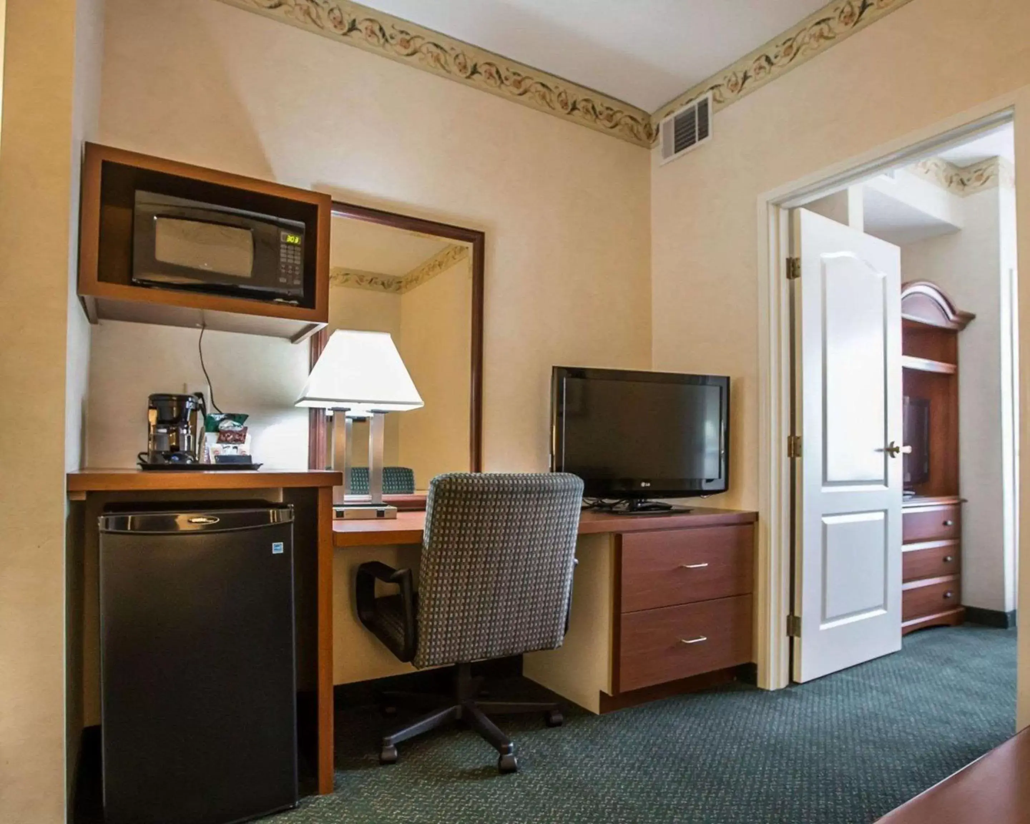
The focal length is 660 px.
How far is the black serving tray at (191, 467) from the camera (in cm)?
180.7
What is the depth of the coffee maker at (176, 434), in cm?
191.9
